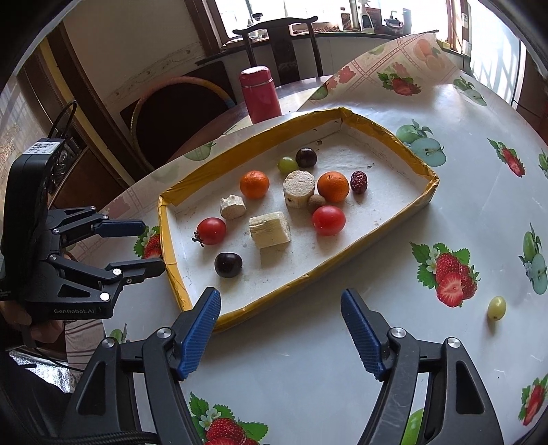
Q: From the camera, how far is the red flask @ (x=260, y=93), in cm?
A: About 34.3 centimetres.
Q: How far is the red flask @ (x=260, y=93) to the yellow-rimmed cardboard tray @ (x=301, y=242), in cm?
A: About 32.0 centimetres.
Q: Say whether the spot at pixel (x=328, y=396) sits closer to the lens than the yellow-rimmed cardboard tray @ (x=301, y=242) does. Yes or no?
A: Yes.
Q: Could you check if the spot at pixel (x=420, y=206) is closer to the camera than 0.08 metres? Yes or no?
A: No.
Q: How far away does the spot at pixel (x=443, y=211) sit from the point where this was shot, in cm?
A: About 19.4 centimetres.
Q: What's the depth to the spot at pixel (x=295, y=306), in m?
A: About 0.181 metres.
